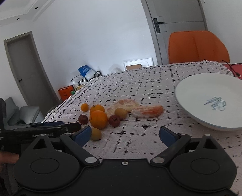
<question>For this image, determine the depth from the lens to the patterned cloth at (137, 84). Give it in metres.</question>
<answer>Around 0.386 metres.</answer>
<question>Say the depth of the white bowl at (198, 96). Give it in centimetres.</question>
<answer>The camera is 22.4 centimetres from the white bowl at (198, 96).</answer>
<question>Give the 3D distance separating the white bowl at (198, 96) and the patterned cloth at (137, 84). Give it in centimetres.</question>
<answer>Straight line: 21.0 centimetres.</answer>
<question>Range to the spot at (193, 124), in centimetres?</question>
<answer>About 17.7 centimetres.</answer>
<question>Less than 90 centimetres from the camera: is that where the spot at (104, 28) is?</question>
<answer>No.</answer>
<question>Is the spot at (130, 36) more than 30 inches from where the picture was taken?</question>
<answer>Yes.</answer>
